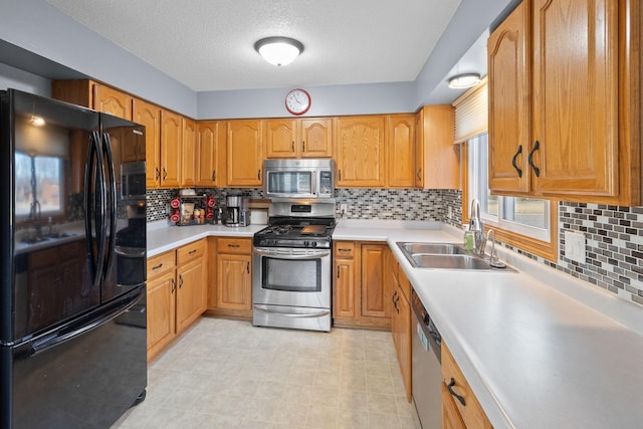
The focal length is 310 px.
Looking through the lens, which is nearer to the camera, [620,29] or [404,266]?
[620,29]

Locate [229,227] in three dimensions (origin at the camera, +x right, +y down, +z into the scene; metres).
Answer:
(-0.98, 0.14, 3.33)

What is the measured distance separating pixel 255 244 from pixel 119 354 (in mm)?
1380

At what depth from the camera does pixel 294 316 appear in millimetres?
2859

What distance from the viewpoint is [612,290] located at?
41.8 inches

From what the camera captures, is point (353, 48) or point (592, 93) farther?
point (353, 48)

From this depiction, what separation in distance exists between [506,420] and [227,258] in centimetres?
278

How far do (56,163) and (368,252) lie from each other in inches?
88.1

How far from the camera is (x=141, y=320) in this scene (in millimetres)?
1921

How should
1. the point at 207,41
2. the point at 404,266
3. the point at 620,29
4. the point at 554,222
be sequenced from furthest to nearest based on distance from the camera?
1. the point at 207,41
2. the point at 404,266
3. the point at 554,222
4. the point at 620,29

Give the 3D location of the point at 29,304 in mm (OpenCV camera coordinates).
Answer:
(-1174, 364, 1262)

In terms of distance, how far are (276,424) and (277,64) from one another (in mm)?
2373

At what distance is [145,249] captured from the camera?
76.3 inches

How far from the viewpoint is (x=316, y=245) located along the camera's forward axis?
111 inches

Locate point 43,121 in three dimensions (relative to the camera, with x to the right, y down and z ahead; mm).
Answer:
(-1154, -388, 1304)

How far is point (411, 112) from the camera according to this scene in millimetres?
3029

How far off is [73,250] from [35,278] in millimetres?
182

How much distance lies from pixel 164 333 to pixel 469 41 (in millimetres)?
2793

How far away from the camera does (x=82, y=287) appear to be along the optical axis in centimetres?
148

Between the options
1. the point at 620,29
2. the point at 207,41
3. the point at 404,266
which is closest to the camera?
the point at 620,29

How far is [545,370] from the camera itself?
2.40 ft

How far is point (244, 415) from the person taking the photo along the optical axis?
5.97 ft

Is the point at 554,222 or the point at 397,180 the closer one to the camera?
the point at 554,222
